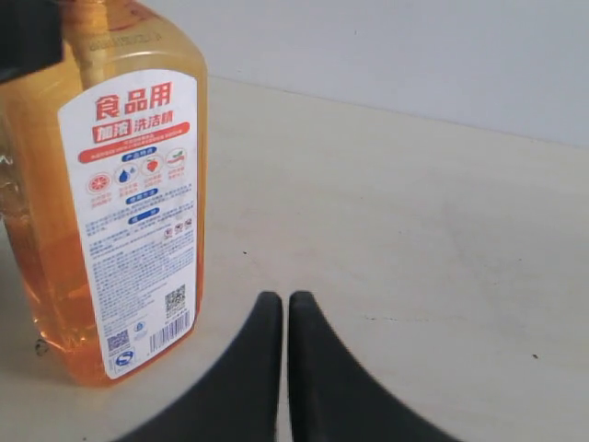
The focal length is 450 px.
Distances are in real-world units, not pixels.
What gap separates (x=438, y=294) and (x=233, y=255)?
0.556ft

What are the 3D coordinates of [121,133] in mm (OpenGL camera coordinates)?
(-68, 27, -182)

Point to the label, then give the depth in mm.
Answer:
[139, 213], 212 mm

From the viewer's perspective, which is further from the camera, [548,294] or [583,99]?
[583,99]

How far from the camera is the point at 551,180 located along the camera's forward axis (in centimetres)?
55.8

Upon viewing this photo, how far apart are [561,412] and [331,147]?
0.347 metres

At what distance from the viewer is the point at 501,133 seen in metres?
0.652

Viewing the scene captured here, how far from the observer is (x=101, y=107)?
0.170 m

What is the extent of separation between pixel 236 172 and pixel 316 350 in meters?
0.399

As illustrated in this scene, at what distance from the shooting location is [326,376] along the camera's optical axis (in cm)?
7.6

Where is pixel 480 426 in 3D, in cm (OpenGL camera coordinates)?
(11.5, -13.8, -28.0)

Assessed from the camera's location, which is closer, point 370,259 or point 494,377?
point 494,377

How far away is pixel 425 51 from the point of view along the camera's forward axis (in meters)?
0.598

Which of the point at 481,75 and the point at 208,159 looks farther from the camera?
the point at 481,75

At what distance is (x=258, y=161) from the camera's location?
498mm

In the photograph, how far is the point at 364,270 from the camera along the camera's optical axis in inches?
14.95

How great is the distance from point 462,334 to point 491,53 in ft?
1.319

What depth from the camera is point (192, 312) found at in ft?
0.949
